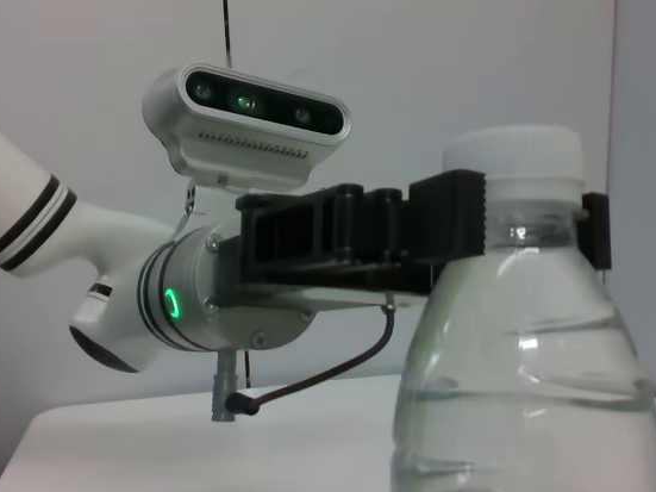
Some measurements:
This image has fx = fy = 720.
the spot at (112, 88) z distance from camera = 68.8 centimeters
front-most of the spot at (194, 164), the spot at (250, 450) = The spot at (194, 164)
the spot at (75, 97) depth estimate = 68.4 centimeters
the spot at (589, 129) vs the spot at (252, 465) depth delta = 18.0 centimeters
camera depth of the spot at (69, 172) = 69.6 centimeters
